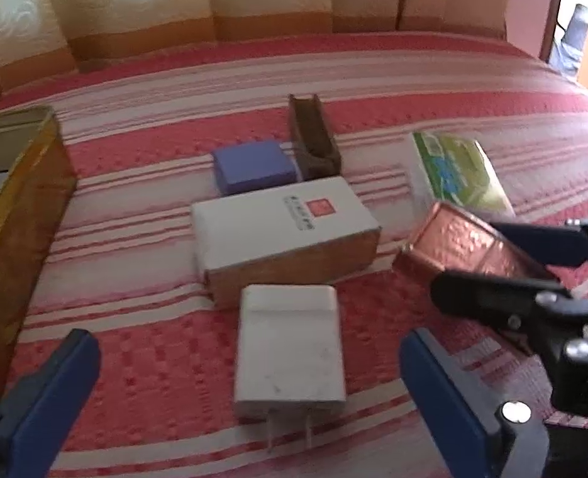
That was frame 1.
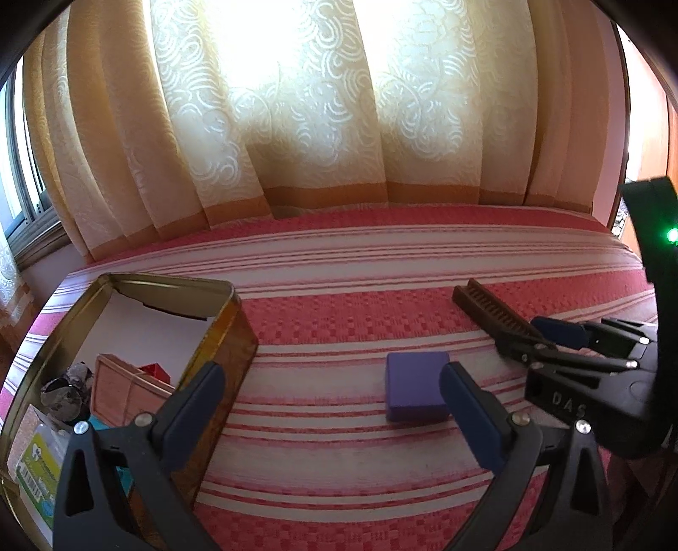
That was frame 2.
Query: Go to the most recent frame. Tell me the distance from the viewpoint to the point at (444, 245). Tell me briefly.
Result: Approximately 268 mm.
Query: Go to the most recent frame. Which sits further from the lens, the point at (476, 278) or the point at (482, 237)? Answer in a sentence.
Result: The point at (482, 237) is further.
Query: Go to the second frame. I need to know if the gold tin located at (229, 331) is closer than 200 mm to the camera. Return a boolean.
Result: True
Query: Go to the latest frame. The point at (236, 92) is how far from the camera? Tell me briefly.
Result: Roughly 249 mm.
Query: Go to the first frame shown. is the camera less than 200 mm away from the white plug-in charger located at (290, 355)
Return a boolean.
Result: True
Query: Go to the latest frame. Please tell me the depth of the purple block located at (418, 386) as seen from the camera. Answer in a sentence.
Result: I'd estimate 131 mm.
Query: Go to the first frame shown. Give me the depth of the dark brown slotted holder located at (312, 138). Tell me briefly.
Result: Around 236 mm.
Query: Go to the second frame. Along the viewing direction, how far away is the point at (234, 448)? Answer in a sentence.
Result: I'd estimate 126 mm.
